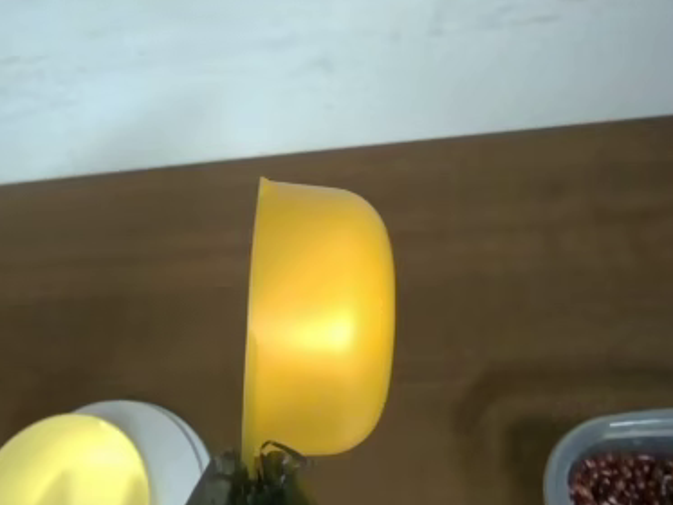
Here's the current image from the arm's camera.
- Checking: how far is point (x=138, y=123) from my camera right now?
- approximately 54 centimetres
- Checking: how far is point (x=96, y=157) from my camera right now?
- approximately 57 centimetres
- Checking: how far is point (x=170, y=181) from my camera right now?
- approximately 57 centimetres
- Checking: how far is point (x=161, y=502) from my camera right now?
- approximately 36 centimetres
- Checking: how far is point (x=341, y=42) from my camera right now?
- approximately 48 centimetres
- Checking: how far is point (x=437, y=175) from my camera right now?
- approximately 54 centimetres
